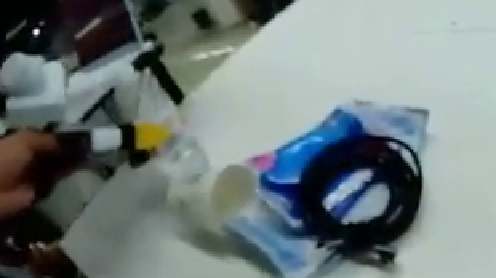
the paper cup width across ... 58 millimeters.
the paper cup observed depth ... 300 millimeters.
